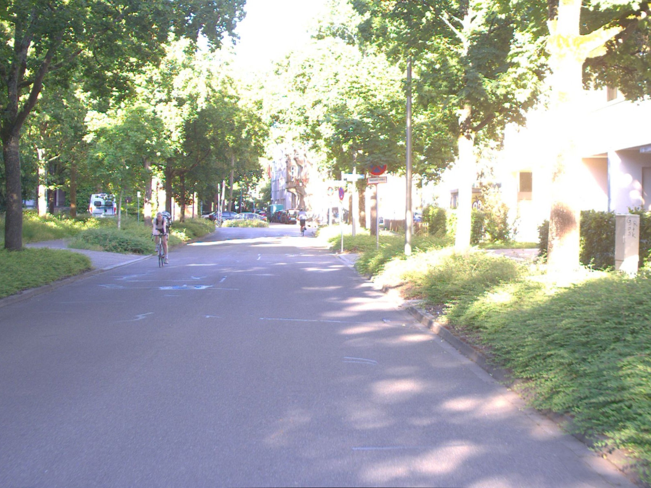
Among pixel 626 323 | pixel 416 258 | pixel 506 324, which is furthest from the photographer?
pixel 416 258

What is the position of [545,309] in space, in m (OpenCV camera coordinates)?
(2.20, 0.66, 14.00)

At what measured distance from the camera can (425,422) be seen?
10.2m

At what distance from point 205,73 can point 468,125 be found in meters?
32.8

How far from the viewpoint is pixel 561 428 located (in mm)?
10263

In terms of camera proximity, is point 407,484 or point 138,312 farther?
point 138,312

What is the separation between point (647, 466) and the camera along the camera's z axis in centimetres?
820

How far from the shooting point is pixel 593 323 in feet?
39.1

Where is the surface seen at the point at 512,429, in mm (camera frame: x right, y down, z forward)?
(1356, 1334, 10082)

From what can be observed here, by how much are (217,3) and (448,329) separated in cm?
1511

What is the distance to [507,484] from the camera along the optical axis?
7942mm

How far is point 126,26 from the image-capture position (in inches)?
1393

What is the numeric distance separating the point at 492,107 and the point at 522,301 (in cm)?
1760

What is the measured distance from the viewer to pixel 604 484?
806 cm

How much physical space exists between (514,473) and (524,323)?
581 cm

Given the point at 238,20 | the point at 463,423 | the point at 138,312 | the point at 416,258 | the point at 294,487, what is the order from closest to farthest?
the point at 294,487, the point at 463,423, the point at 138,312, the point at 416,258, the point at 238,20

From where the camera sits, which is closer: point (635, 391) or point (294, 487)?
point (294, 487)

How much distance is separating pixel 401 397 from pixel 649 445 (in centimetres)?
312

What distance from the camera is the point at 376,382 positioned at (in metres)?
12.6

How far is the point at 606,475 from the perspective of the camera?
8291mm

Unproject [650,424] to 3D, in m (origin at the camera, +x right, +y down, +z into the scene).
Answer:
(2.09, 1.15, 8.95)

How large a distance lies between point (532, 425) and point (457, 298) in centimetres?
1220
